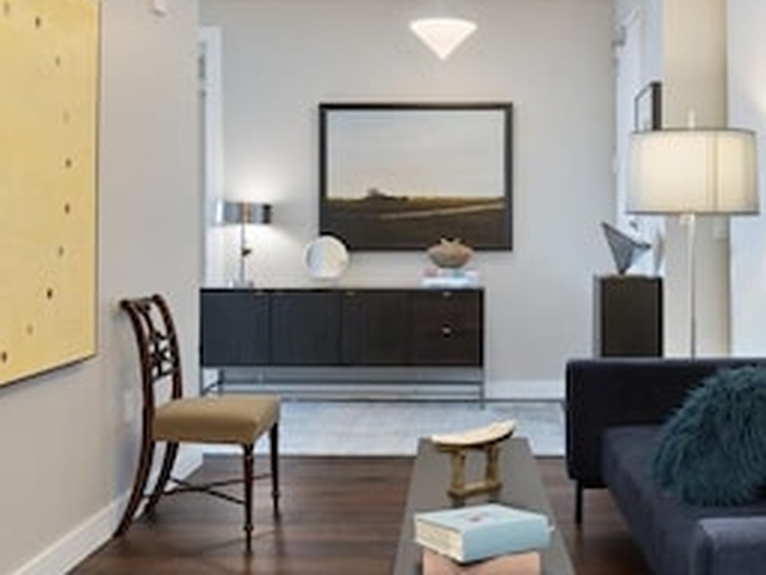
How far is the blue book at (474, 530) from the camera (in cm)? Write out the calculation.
Edges: (414, 541), (551, 525)
Actual size ≈ 28.3 cm
Size in the image = √((551 − 414)² + (541 − 525)²) = 138 px
Focal length ≈ 1050 px
Distance = focal length × actual size ÷ size in the image = 1050 × 28.3 ÷ 138 = 215.3 cm
